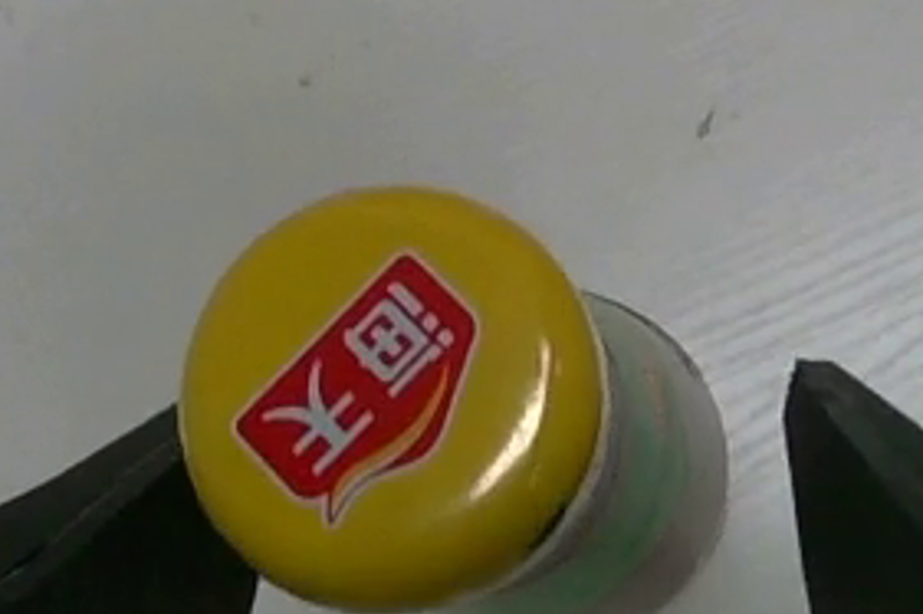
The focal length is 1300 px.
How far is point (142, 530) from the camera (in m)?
0.106
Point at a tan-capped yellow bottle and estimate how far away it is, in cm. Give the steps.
Position in the image: (422, 425)
Endpoints: (420, 610), (500, 214)
Apparent size = √((500 - 420)² + (610 - 214)²) = 404 px
Physical size ≈ 3.1 cm
Depth = focal length · physical size / apparent size = 1300 · 3.1 / 404 = 10.0 cm
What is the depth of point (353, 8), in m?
0.314
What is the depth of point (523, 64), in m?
0.306
